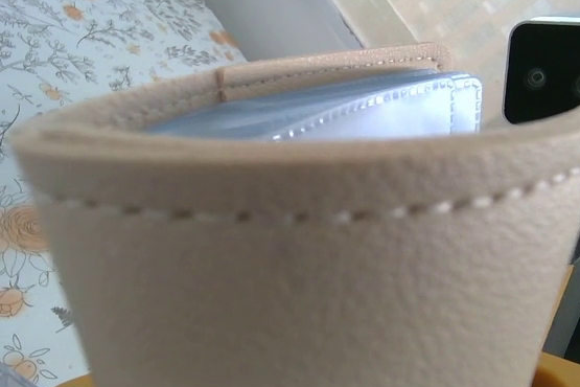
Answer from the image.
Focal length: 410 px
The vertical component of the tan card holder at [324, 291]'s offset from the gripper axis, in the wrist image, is 4.5 cm up.
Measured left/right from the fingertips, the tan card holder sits 0.2 cm left.
